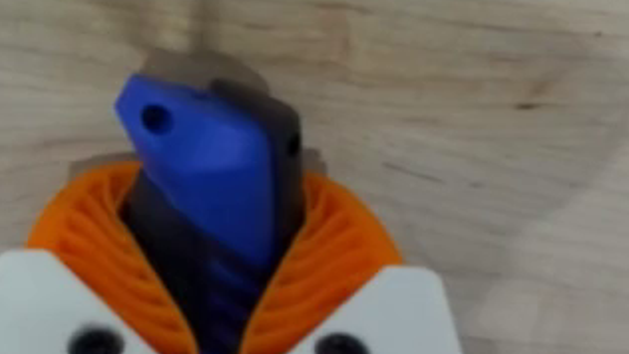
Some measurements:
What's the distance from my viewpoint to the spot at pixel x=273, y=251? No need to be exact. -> 6 inches, roughly.
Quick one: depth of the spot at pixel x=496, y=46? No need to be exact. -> It's roughly 8 inches from the lens.
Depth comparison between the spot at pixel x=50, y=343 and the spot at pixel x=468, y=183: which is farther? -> That's the spot at pixel x=468, y=183.
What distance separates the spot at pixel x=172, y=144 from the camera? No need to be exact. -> Maybe 6 inches.
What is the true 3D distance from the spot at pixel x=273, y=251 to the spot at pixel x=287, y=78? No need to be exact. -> Roughly 2 inches in a straight line.
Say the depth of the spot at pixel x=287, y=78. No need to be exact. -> Roughly 7 inches from the viewpoint.
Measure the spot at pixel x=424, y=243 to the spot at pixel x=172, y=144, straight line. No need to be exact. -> 3 inches
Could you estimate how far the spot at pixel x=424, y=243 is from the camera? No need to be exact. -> Somewhere near 8 inches.
